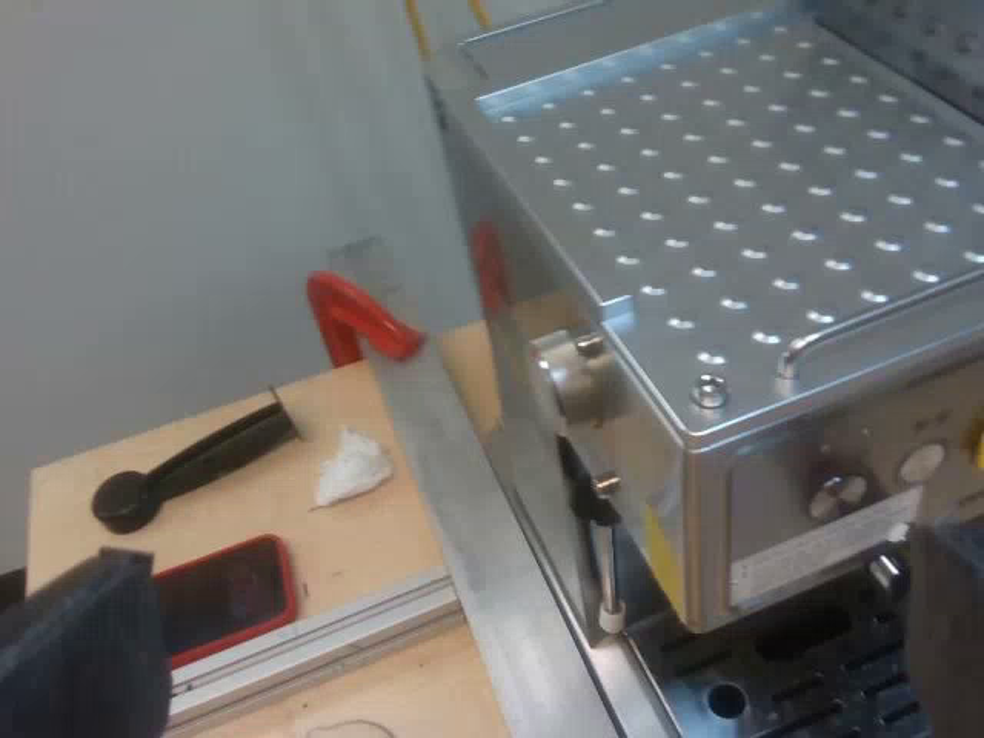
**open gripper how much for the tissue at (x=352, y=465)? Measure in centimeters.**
Edge to edge, the tissue at (x=352, y=465) spans 4.8 cm.

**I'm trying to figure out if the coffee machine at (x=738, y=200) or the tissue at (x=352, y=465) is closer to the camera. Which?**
Between the tissue at (x=352, y=465) and the coffee machine at (x=738, y=200), the nearer to the camera turns out to be the coffee machine.

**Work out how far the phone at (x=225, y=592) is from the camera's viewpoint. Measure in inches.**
Measured from the camera, the phone at (x=225, y=592) is 24.1 in away.

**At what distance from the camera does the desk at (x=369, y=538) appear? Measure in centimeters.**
From the lens, the desk at (x=369, y=538) is about 64.7 cm away.

